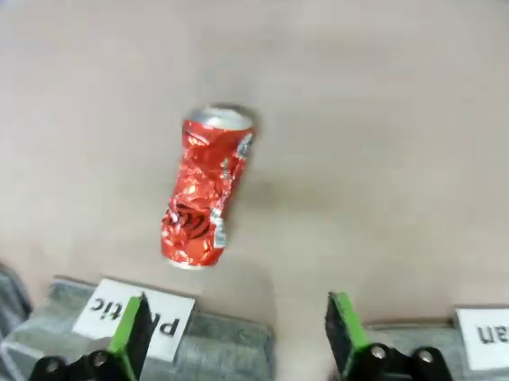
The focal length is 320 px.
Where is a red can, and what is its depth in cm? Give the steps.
Pixel: (205, 188)
Edge pixels: (188, 268), (223, 107)
Apparent size = √((223 - 188)² + (268 - 107)²) = 165 px
True size ≈ 13.0 cm
Distance = focal length × true size / apparent size = 320 × 13.0 / 165 = 25.2 cm
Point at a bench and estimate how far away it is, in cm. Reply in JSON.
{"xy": [392, 158], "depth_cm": 24.2}
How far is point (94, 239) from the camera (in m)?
0.332
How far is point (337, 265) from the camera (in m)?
0.286
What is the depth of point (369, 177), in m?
0.252
